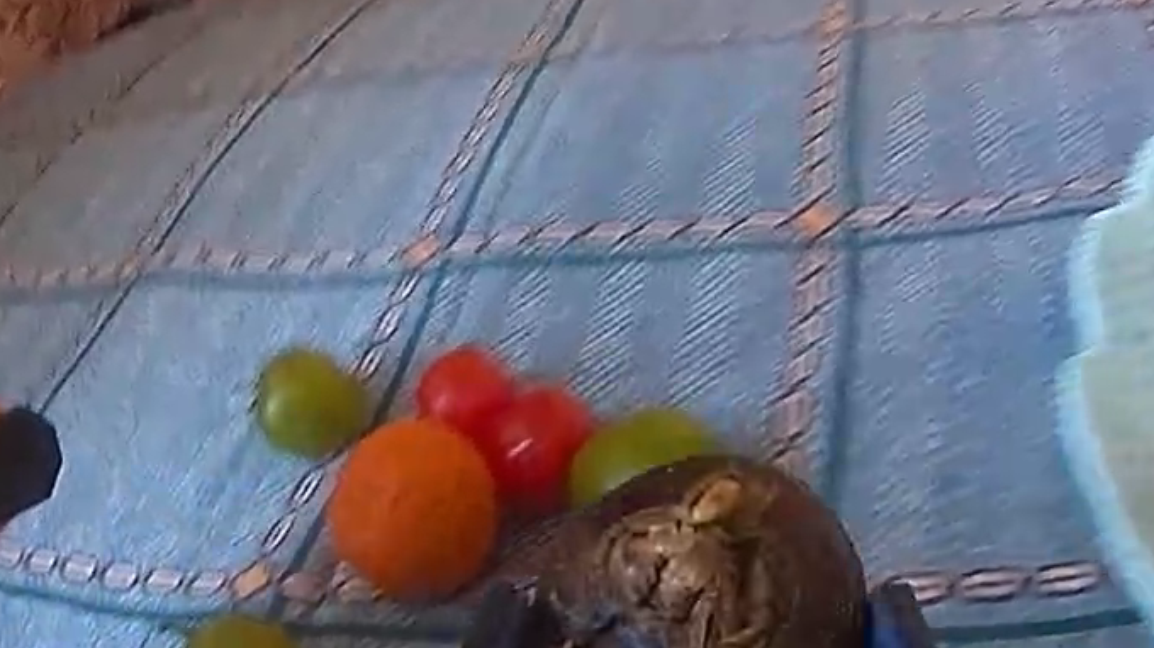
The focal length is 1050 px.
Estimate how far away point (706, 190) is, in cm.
32.2
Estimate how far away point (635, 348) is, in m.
0.278
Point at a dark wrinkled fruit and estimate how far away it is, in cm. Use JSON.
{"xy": [696, 609], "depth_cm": 10.4}
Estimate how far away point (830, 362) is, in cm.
25.8
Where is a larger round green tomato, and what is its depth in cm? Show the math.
Position in the image: (611, 448)
Edge pixels: (568, 475), (699, 422)
Apparent span = sqrt((699 - 568)^2 + (475 - 422)^2) = 141 px
Physical span: about 3.0 cm
Depth = focal length * physical span / apparent span = 1050 * 3.0 / 141 = 22.3 cm
